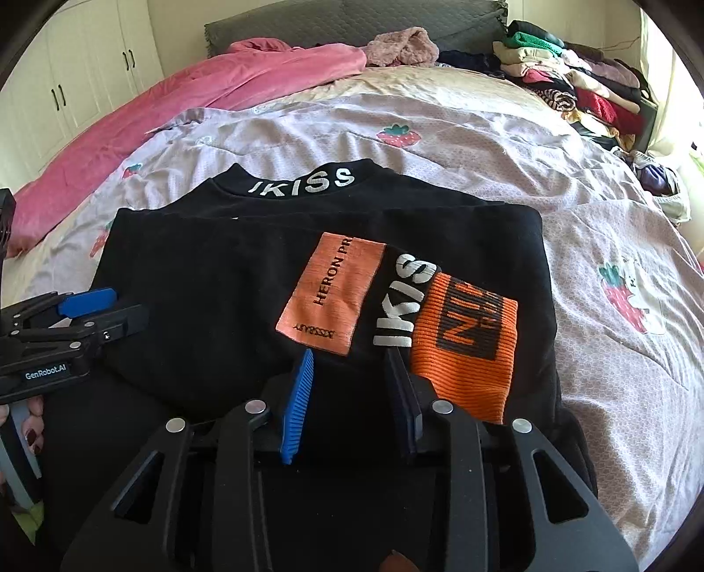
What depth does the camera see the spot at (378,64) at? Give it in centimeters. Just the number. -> 99
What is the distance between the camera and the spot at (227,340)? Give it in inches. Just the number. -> 5
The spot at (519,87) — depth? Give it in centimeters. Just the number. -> 77
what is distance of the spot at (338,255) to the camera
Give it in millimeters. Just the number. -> 156
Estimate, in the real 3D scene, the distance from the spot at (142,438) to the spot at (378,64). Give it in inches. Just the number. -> 60
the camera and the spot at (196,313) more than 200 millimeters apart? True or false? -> False
